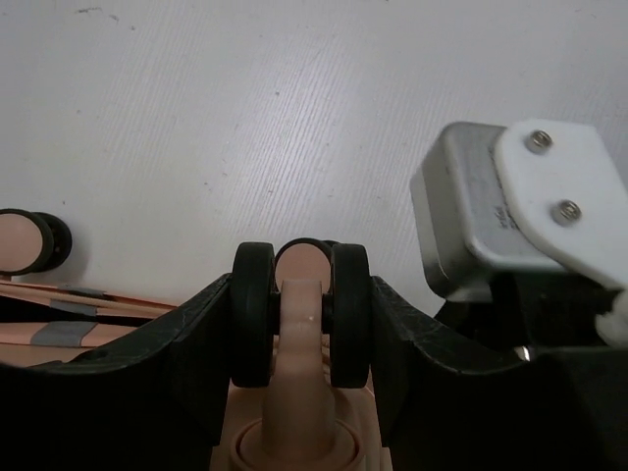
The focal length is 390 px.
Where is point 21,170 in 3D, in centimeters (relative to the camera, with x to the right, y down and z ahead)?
(-28.1, -6.7, 36.1)

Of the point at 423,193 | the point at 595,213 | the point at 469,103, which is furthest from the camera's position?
the point at 469,103

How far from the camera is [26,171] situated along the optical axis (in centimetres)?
36.0

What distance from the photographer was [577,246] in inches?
3.21

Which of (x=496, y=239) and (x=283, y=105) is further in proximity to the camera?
(x=283, y=105)

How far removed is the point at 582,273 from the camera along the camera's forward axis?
83 millimetres

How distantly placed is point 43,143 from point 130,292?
166mm

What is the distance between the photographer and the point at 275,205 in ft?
1.101

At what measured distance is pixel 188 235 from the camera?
0.342m

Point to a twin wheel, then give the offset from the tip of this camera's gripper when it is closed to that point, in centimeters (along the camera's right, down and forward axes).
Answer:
[253, 314], offset (-1.4, 0.7, -2.7)

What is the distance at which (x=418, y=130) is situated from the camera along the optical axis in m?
0.325

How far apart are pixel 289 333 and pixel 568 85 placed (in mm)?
328

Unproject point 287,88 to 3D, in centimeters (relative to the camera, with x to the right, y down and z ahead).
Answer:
(-2.5, -13.4, 33.7)

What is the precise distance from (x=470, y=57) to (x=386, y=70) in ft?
0.234

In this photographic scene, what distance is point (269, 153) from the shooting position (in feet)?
1.106

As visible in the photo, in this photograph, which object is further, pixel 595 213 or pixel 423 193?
pixel 423 193

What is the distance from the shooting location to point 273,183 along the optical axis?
0.336 meters

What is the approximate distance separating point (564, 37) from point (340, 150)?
20.8 cm
